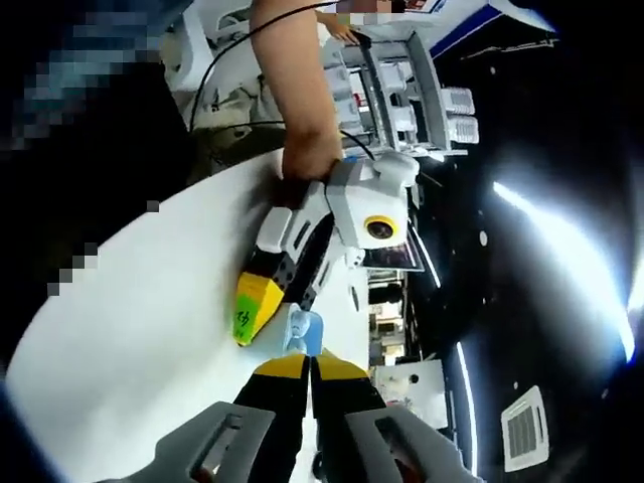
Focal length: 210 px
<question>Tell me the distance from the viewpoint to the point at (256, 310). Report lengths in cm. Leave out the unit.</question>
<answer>13.1</answer>
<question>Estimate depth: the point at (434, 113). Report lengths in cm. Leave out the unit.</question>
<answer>159.4</answer>
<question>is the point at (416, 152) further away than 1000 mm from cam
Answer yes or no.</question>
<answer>yes</answer>
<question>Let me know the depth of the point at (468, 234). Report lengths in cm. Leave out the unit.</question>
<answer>287.9</answer>
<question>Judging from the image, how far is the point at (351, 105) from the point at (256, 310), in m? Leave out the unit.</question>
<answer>2.197</answer>
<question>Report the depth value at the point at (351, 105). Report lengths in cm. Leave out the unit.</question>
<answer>168.5</answer>
